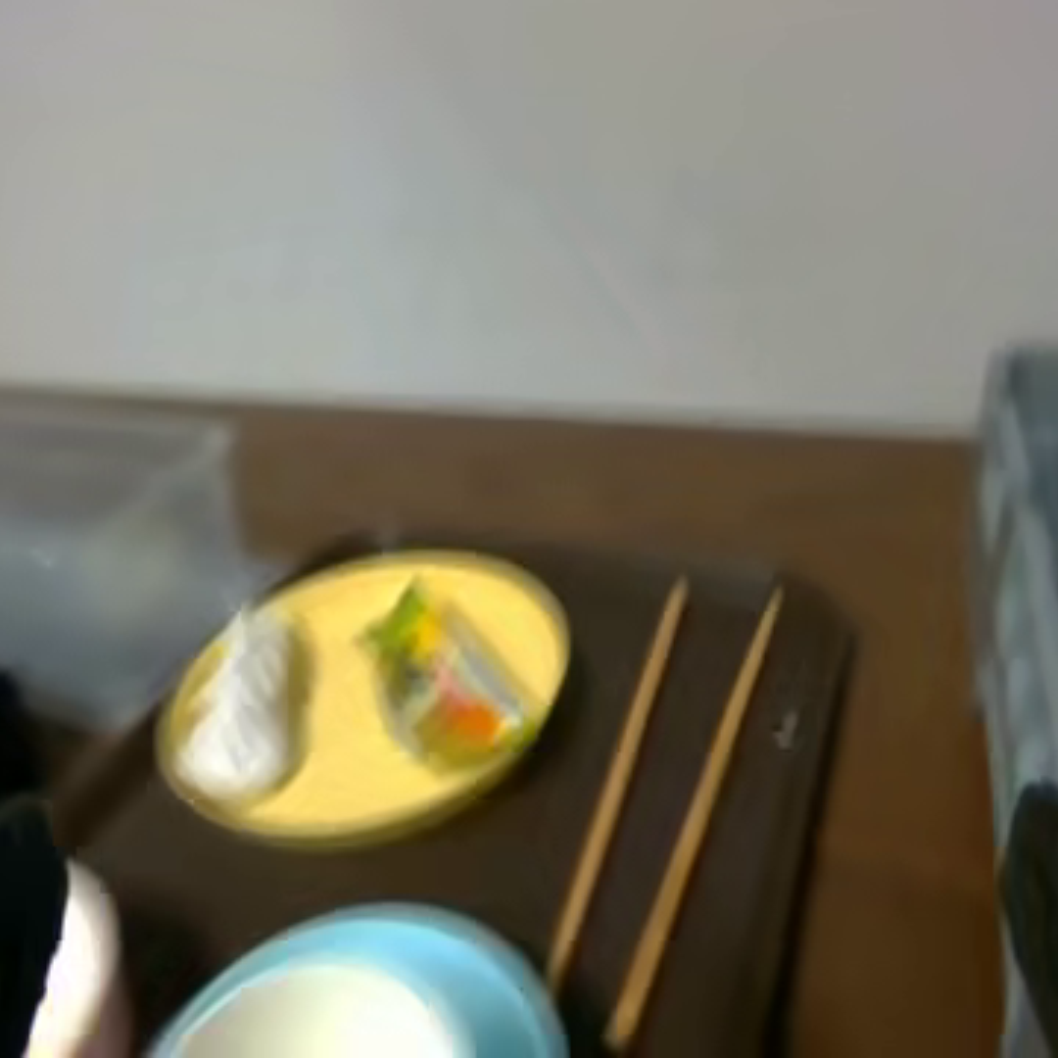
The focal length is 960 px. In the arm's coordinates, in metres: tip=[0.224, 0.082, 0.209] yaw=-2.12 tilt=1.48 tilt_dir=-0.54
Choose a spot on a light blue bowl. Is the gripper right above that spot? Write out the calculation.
Light blue bowl: at (454, 965)
Where the gripper would land: below the image
Error right in the image ~ -0.043 m
Error up in the image ~ 0.098 m
Image right, in the arm's axes = (cos(yaw), sin(yaw)) = (cos(-2.12), sin(-2.12)) = (-0.522, -0.853)
Image up, in the arm's axes = (-sin(yaw), cos(yaw)) = (0.853, -0.522)
Move = error right * image right + error up * image up = -0.043 * (-0.522, -0.853) + 0.098 * (0.853, -0.522) = (0.106, -0.014) m
Goal = tip + move = (0.224, 0.082) + (0.106, -0.014) = (0.330, 0.068) m
Distance to move = sqrt(0.106**2 + (-0.014)**2) = 0.107 m
Lined up (within 0.02 m)? 0.107 >= 0.02, so no
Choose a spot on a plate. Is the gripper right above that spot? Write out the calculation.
Plate: at (362, 792)
Where the gripper would land: below the image
Error right in the image ~ -0.101 m
Error up in the image ~ 0.225 m
Image right, in the arm's axes = (cos(yaw), sin(yaw)) = (cos(-2.12), sin(-2.12)) = (-0.522, -0.853)
Image up, in the arm's axes = (-sin(yaw), cos(yaw)) = (0.853, -0.522)
Move = error right * image right + error up * image up = -0.101 * (-0.522, -0.853) + 0.225 * (0.853, -0.522) = (0.245, -0.031) m
Goal = tip + move = (0.224, 0.082) + (0.245, -0.031) = (0.469, 0.051) m
Distance to move = sqrt(0.245**2 + (-0.031)**2) = 0.247 m
Lined up (within 0.02 m)? 0.247 >= 0.02, so no
